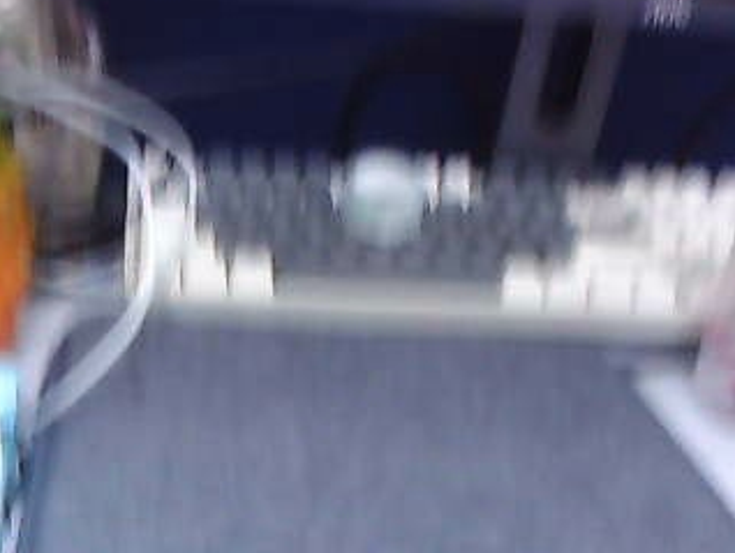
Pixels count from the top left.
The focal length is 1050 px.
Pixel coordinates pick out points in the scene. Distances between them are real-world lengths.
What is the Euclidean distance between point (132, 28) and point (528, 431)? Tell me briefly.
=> Approximately 347 millimeters.
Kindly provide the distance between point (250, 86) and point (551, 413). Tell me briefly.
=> About 303 millimeters apart.
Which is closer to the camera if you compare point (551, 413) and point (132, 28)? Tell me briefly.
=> Point (551, 413) is nearer.
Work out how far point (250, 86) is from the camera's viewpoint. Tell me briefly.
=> Its depth is about 663 millimeters.
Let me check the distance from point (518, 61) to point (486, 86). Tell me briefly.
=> 53 millimeters
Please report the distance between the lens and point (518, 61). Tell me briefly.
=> Somewhere near 642 millimeters.
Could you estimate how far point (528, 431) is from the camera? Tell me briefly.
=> The camera is 454 millimeters from point (528, 431).
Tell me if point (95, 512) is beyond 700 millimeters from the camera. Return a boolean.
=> False
